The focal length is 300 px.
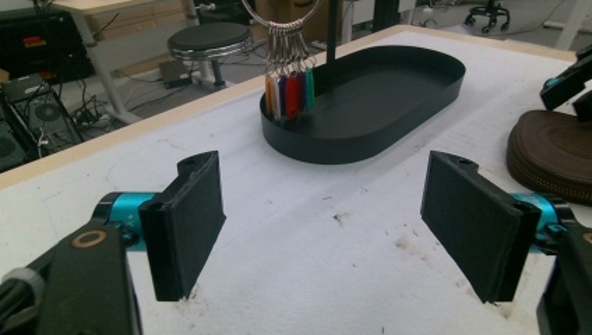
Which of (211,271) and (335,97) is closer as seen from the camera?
(211,271)

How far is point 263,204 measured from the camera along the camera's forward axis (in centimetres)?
25.4

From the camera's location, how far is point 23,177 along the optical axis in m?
0.302

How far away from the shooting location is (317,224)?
23.4 cm

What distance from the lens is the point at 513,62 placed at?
0.470 metres

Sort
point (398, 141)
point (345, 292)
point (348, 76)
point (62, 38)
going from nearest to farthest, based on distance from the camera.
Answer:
point (345, 292), point (398, 141), point (348, 76), point (62, 38)

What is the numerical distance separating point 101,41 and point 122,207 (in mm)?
1770

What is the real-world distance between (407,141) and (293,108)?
0.126 meters

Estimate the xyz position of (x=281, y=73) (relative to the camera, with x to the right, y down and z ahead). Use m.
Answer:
(-0.015, -0.097, 0.312)

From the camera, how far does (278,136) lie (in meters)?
0.296

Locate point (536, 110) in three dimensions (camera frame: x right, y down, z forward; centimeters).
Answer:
(23.6, -5.6, 29.5)

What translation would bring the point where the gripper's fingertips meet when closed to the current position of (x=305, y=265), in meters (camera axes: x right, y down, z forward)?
(-0.004, 0.060, 0.093)

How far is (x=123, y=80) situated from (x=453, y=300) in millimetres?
2439

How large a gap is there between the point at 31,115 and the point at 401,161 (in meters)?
1.551

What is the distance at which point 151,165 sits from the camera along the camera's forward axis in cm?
30.6

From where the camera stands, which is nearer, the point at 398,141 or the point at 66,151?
the point at 398,141

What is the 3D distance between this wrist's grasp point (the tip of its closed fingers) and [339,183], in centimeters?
15.9

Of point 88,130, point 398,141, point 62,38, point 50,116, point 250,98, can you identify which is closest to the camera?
point 398,141

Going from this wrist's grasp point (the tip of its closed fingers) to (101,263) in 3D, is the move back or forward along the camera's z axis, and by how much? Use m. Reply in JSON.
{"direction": "back", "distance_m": 0.058}

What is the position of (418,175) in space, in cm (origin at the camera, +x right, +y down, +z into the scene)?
(11.0, 0.7, 27.3)

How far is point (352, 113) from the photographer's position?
0.364 m

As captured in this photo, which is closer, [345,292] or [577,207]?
[345,292]

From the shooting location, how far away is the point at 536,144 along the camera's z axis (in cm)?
25.6

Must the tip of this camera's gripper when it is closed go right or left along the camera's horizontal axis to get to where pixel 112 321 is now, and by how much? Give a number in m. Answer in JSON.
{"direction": "left", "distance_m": 0.036}

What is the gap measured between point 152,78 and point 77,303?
7.777 ft

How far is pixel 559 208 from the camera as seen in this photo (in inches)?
2.91

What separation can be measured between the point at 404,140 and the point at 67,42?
2.478 meters
